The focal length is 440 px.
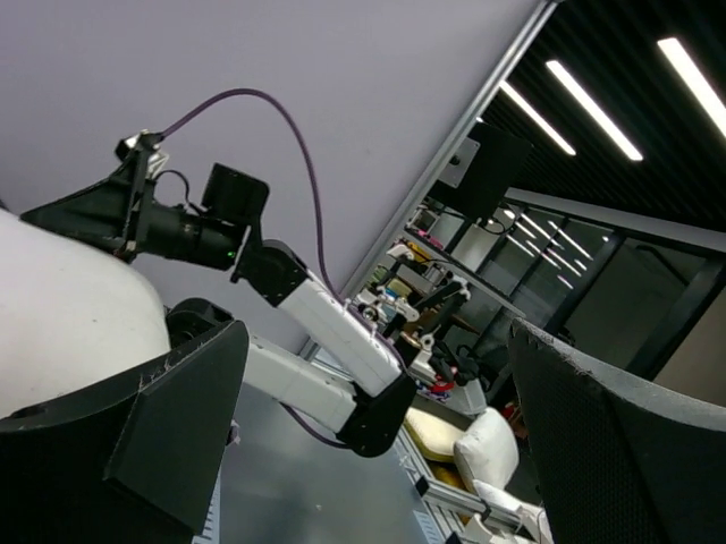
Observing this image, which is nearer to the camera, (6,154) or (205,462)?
(205,462)

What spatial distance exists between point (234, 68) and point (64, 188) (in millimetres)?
344

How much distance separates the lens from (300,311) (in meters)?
0.534

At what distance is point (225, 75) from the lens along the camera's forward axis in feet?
2.429

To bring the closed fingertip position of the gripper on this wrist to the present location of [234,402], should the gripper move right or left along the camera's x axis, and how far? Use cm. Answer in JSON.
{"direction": "left", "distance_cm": 4.3}

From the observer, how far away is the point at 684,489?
2.44 inches

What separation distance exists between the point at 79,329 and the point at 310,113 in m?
0.609

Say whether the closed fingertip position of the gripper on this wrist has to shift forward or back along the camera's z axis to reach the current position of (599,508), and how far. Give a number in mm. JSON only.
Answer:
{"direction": "back", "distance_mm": 63}

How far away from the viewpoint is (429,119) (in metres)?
0.866

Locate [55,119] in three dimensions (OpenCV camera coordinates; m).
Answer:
(-0.494, -0.241, 0.689)

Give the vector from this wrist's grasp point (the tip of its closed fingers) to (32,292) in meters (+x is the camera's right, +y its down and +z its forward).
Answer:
(-0.220, -0.006, 0.136)

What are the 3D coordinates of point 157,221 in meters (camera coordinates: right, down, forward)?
(-0.224, -0.054, 0.466)

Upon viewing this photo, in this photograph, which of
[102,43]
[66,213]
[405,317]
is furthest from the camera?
[405,317]

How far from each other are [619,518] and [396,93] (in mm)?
845

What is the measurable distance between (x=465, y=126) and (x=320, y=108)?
0.959 feet

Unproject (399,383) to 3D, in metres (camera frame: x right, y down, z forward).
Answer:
(0.039, 0.141, 0.564)

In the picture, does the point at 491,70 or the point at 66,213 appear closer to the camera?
the point at 66,213

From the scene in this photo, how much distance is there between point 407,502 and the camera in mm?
731

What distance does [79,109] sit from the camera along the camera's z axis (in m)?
0.695

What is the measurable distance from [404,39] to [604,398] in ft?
2.802

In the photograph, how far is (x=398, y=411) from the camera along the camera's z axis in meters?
0.572

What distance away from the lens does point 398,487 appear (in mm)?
760

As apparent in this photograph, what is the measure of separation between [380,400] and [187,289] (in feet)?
1.551

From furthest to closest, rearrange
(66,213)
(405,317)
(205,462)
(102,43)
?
(405,317), (102,43), (66,213), (205,462)

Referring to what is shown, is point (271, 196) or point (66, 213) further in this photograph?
point (271, 196)

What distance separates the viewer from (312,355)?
0.941 m

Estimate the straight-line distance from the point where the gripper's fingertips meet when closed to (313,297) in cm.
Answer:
38.9
